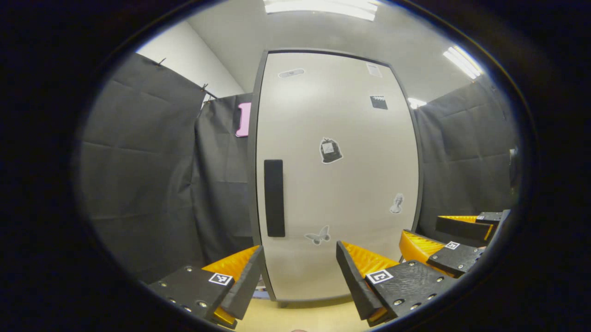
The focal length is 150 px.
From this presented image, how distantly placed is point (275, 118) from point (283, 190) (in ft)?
0.540

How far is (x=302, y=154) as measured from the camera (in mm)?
282

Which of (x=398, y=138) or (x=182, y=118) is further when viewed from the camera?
(x=182, y=118)

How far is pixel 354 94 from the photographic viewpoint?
29.3 cm

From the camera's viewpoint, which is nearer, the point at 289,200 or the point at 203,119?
the point at 289,200

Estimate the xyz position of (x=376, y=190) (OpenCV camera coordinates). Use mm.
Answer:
(170, 56, 279)

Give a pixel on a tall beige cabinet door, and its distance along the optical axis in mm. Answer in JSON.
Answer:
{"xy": [337, 184], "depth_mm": 278}

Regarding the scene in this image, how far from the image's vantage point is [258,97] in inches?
11.49

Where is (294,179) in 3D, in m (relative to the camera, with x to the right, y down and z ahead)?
(-0.003, 0.026, 0.278)

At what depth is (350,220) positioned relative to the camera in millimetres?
274

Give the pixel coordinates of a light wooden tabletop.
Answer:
(300, 316)

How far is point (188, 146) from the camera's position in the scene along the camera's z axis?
92.7 cm

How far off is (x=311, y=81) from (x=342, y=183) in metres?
0.274

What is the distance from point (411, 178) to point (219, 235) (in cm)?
115.7

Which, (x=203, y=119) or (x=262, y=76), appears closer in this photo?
(x=262, y=76)

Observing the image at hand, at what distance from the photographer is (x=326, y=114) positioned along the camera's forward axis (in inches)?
11.36

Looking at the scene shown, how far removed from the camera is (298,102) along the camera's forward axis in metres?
0.291

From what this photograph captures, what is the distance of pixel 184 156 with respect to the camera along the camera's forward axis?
0.875 metres

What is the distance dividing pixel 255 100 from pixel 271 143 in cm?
12.4
